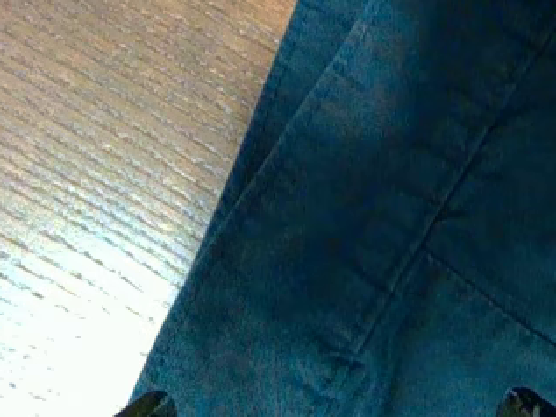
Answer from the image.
[request] Along the viewing direction, how far away is the spot at (358,353)?
[reply] About 0.148 m
[request] Distance of the spot at (132,16) from the lens?
[reply] About 0.145 m
[request] Give me the depth of the spot at (167,260).
[reply] About 0.148 m
[request] How far is the spot at (381,156) from me, looking through this camera?
[reply] About 0.147 m
[request] How far is the spot at (358,353) from the spot at (234,307)?
[reply] About 0.035 m
[request] How far does the camera sit from the spot at (114,396)?
[reply] About 0.150 m
[request] Between the spot at (114,396) and the spot at (167,260), how far is it?
[reply] About 0.038 m
[request] How far do you reckon the spot at (381,156) is from the spot at (132,16)?
[reply] About 0.071 m
